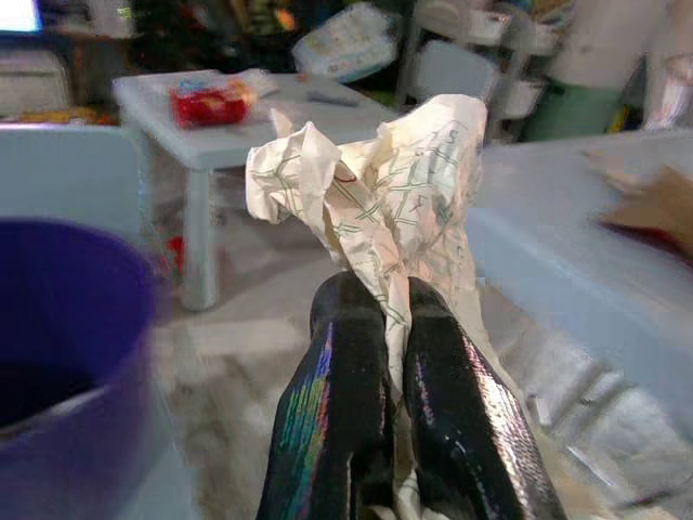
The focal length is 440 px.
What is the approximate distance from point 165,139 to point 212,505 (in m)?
0.770

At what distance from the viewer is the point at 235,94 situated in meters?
1.043

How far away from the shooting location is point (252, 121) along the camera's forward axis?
1114 millimetres

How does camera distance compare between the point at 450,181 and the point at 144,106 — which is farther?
the point at 144,106

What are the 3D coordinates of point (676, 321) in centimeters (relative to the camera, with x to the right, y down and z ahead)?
(19.4, 3.8, 25.9)

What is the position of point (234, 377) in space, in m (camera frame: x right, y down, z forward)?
(-0.272, 0.284, 1.046)

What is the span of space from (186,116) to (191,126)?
0.097ft

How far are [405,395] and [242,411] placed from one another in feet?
3.288

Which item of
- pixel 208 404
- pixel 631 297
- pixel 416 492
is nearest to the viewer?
pixel 416 492

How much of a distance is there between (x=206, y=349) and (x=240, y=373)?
0.114 metres

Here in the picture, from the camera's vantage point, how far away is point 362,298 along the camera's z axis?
71mm

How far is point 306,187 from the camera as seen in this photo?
9.1cm

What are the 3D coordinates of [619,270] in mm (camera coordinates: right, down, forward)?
(184, 8, 297)

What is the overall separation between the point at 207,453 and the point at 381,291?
0.955 metres

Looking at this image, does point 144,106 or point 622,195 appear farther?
point 144,106

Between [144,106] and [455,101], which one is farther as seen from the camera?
[144,106]

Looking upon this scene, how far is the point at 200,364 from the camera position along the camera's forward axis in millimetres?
1056

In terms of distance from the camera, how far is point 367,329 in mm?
65

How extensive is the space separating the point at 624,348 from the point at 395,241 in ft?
0.752

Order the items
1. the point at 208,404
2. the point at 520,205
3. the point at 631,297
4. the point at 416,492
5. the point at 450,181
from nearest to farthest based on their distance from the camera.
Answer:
1. the point at 416,492
2. the point at 450,181
3. the point at 631,297
4. the point at 520,205
5. the point at 208,404

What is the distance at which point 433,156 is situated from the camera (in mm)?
100

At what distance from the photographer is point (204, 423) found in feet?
3.086

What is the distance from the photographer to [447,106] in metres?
0.106
